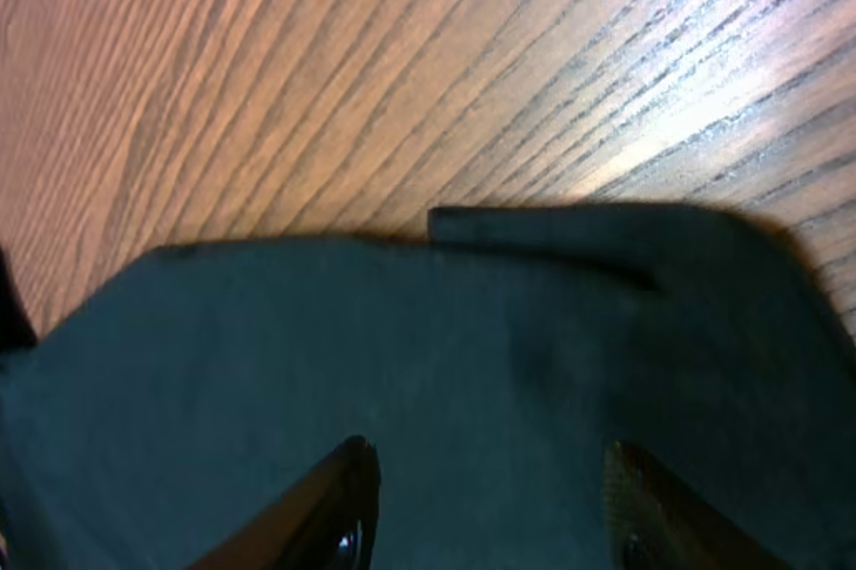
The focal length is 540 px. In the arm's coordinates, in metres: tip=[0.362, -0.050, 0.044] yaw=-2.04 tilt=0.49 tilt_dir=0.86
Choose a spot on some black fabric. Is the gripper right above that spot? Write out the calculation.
Black fabric: at (517, 343)
Spot straight below the gripper: (579, 352)
Error right in the picture ~ -0.017 m
Error up in the picture ~ -0.002 m
Picture right, in the arm's axes = (cos(yaw), sin(yaw)) = (cos(-2.04), sin(-2.04)) = (-0.452, -0.892)
Picture up, in the arm's axes = (-sin(yaw), cos(yaw)) = (0.892, -0.452)
Move = error right * picture right + error up * picture up = -0.017 * (-0.452, -0.892) + (-0.002) * (0.892, -0.452) = (0.006, 0.016) m
Target = tip + move = (0.362, -0.050) + (0.006, 0.016) = (0.368, -0.034) m
Length of the move = sqrt(0.006**2 + 0.016**2) = 0.017 m
Lined up (within 0.02 m)? 0.017 < 0.02, so yes
